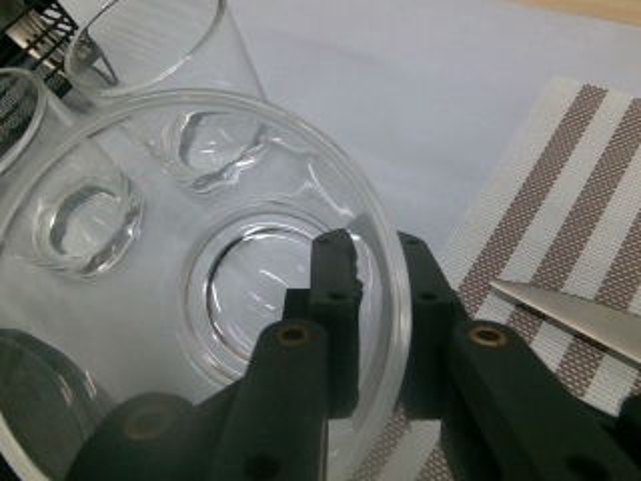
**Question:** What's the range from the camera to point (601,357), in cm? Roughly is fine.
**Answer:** 16 cm

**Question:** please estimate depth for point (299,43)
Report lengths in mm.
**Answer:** 278 mm

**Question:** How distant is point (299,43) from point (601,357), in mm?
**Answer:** 239 mm

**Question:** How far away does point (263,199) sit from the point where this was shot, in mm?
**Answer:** 173 mm

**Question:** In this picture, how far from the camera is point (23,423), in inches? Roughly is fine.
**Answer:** 4 in

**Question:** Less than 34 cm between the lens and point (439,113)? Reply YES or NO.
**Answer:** YES

